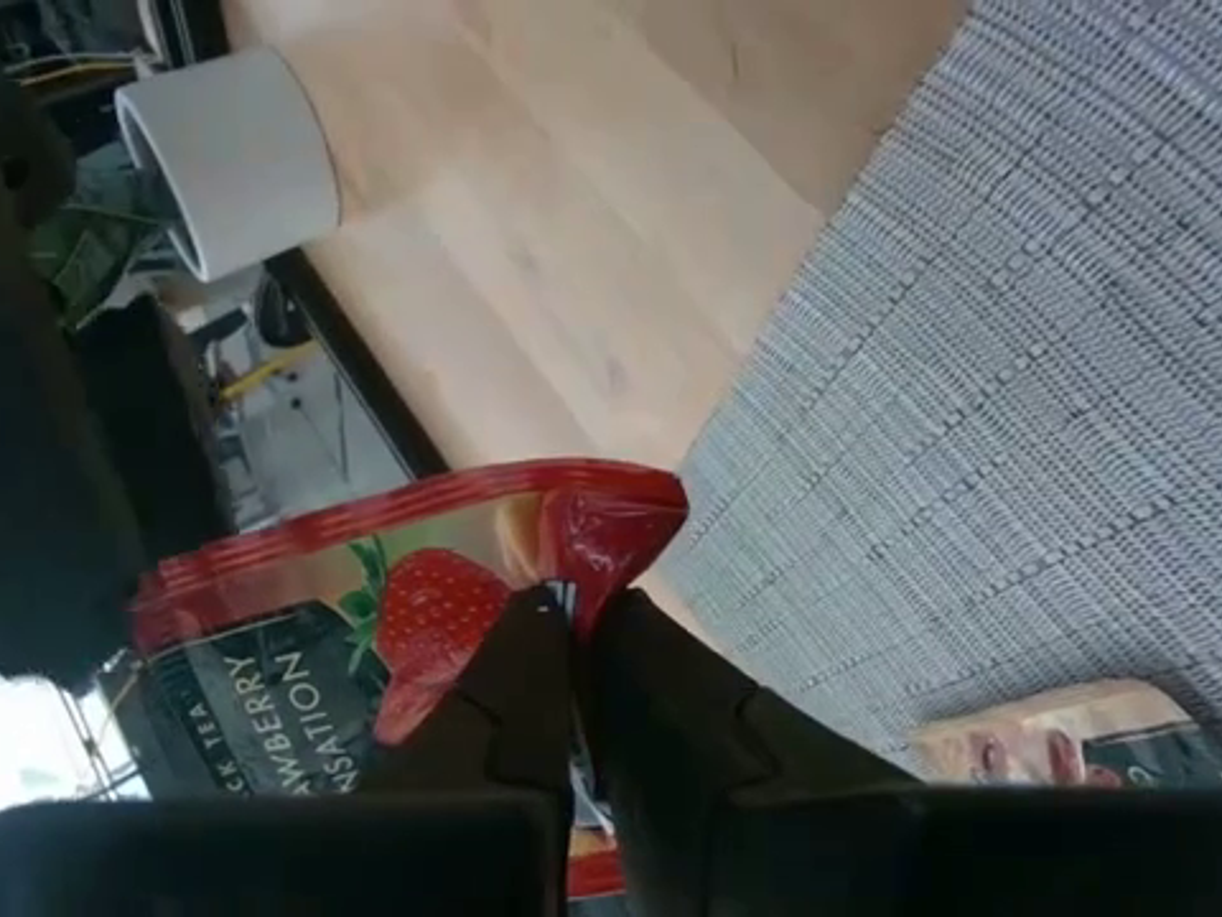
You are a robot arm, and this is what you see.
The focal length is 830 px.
### With sorted(objs, key=lambda o: o.x), would the white cylindrical pot seen at column 220, row 126 appear after or before a detection at the image's centre column?
before

### Is the red strawberry tea sachet seen at column 311, row 625 most distant from the left or right edge of the photo?
right

### Which half of the photo should I crop off to remove the white cylindrical pot seen at column 220, row 126, right or left?
left

